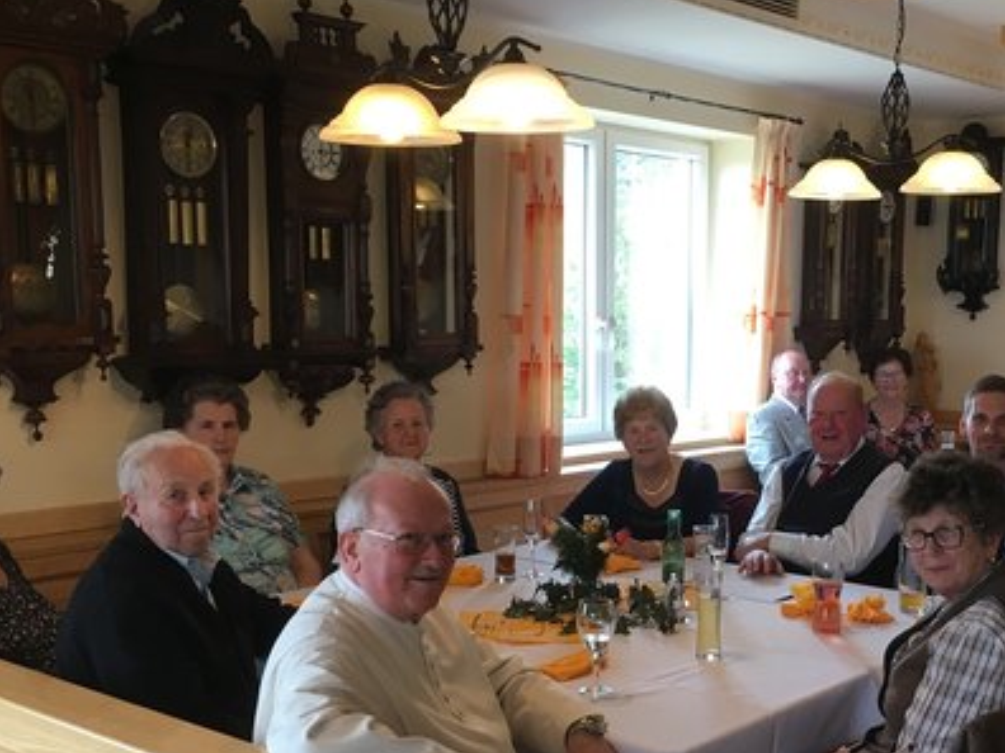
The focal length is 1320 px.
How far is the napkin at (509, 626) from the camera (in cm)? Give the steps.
Endpoints: (459, 617), (573, 636)
True span ≈ 25.6 cm
Span in pixels = √((573 - 459)² + (636 - 617)²) = 116 px
Distance = focal length × true span / span in pixels = 1320 × 25.6 / 116 = 291.3 cm
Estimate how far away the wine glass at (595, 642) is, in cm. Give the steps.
Endpoints: (595, 596), (595, 700)
True span ≈ 21.4 cm
Span in pixels = 700 - 596 = 104 px
Distance = focal length × true span / span in pixels = 1320 × 21.4 / 104 = 271.6 cm
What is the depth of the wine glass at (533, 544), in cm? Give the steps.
Endpoints: (533, 497), (533, 580)
True span ≈ 21.4 cm
Span in pixels = 580 - 497 = 83 px
Distance = focal length × true span / span in pixels = 1320 × 21.4 / 83 = 340.3 cm
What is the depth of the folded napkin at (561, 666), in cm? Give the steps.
Endpoints: (538, 670), (588, 650)
True span ≈ 10.6 cm
Span in pixels = √((588 - 538)² + (670 - 650)²) = 54 px
Distance = focal length × true span / span in pixels = 1320 × 10.6 / 54 = 259.1 cm
